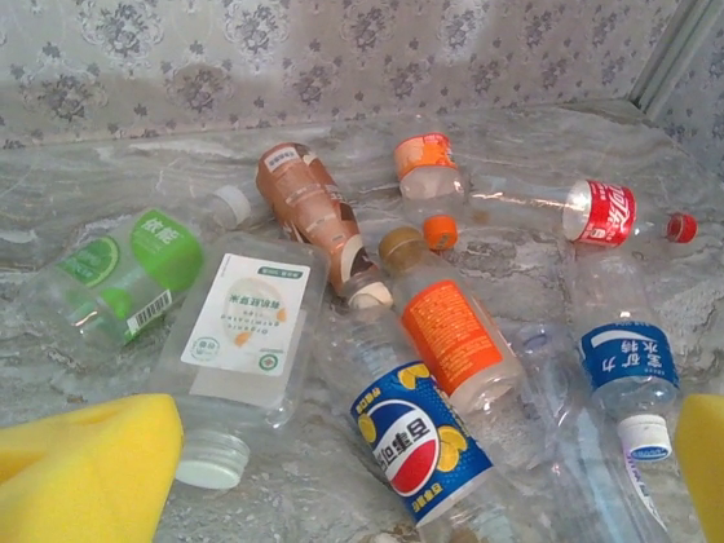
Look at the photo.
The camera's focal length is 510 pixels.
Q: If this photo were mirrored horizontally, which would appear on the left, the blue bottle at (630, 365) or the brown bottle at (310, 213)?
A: the blue bottle
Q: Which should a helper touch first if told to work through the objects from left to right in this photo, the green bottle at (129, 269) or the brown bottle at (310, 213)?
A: the green bottle
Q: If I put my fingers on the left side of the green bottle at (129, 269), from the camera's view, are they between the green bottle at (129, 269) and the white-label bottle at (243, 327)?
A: no
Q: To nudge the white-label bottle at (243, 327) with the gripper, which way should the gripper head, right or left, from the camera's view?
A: left
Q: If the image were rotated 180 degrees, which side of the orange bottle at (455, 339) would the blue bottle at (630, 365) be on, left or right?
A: left
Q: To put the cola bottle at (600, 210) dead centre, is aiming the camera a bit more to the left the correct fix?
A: no
